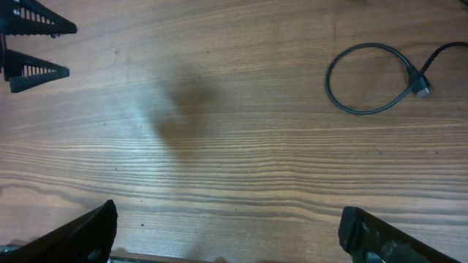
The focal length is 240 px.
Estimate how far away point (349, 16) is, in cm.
42.3
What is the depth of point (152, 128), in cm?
48.7
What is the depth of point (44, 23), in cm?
29.0
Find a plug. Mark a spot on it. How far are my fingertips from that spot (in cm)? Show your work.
Where the fingertips would meet: pixel (231, 218), depth ≈ 9.5 cm
Plug: pixel (421, 87), depth ≈ 35.7 cm
Ahead = object depth − fingertip depth = 35.7 − 9.5 = 26.2 cm
Right of the fingertips ≈ 28.9 cm
Down from the fingertips ≈ -10.2 cm
Distance = √(ahead² + right² + down²) = √(26.2² + 28.9² + (-10.2)²) = 40.3 cm
